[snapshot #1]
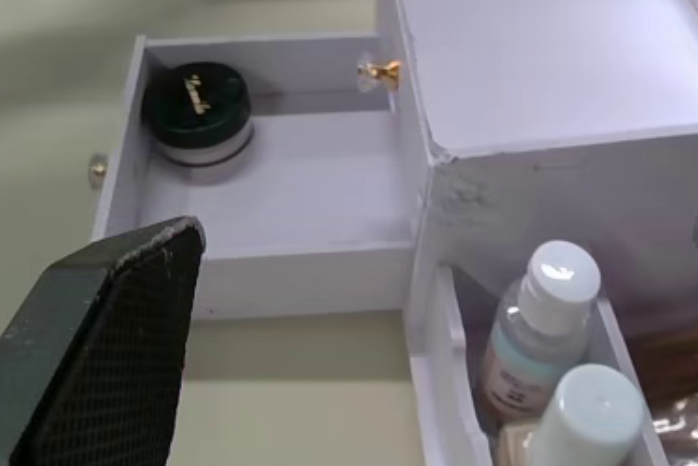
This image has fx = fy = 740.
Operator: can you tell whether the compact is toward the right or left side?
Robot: Left
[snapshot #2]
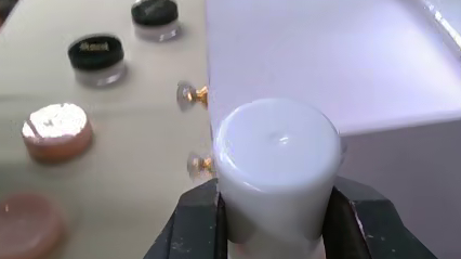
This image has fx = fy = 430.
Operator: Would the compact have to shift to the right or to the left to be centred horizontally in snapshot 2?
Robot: Right
